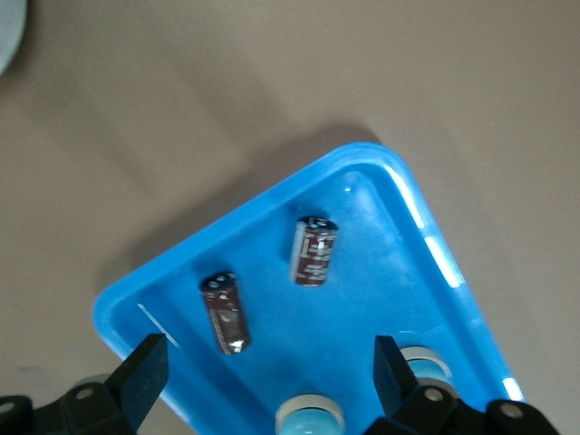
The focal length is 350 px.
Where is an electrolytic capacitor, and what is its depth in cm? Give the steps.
Position in the image: (218, 289)
Edges: (215, 275), (240, 352)
Size in pixels = sqrt((240 - 215)**2 + (352 - 275)**2) = 81 px
Actual size ~ 6.5 cm
Distance from the camera = focal length * actual size / size in pixels = 350 * 6.5 / 81 = 28.1 cm
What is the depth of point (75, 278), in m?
0.289
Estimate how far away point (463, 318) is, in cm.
27.2
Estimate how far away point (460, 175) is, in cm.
26.3
